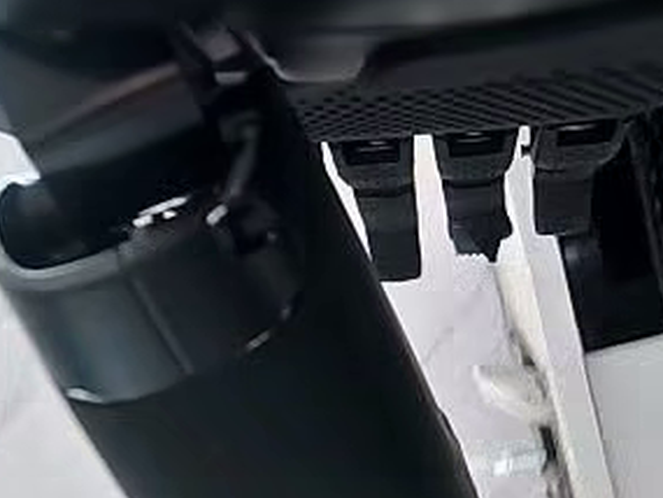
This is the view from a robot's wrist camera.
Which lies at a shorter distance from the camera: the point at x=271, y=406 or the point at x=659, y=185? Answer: The point at x=271, y=406
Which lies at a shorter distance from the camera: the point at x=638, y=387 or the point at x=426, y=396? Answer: The point at x=426, y=396
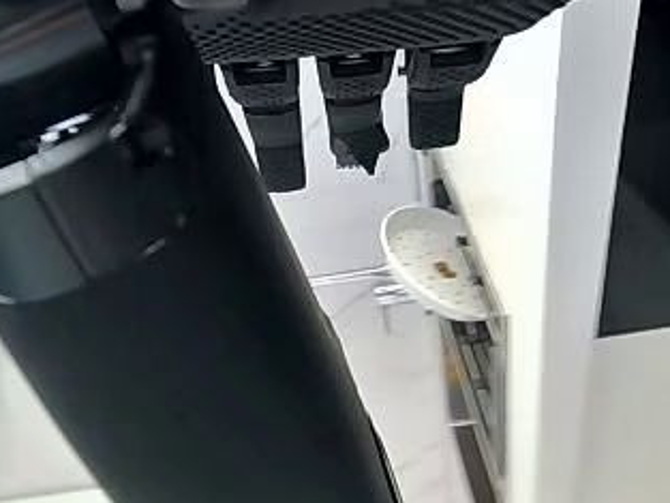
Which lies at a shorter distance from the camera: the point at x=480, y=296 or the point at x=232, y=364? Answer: The point at x=232, y=364
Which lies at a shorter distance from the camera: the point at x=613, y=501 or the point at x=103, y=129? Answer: The point at x=103, y=129
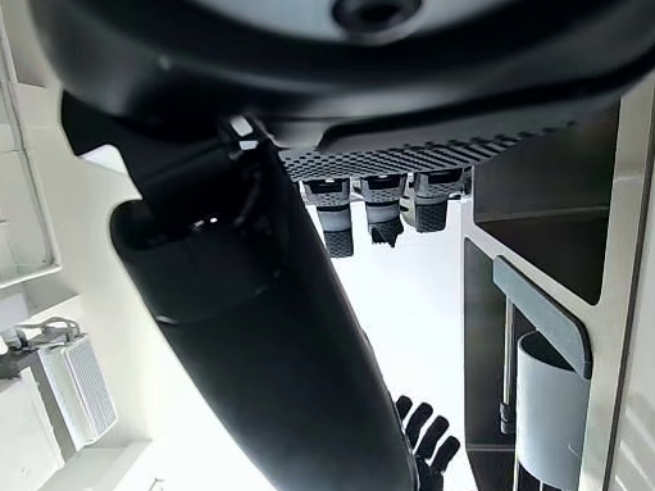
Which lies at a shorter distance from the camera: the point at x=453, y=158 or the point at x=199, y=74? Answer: The point at x=199, y=74
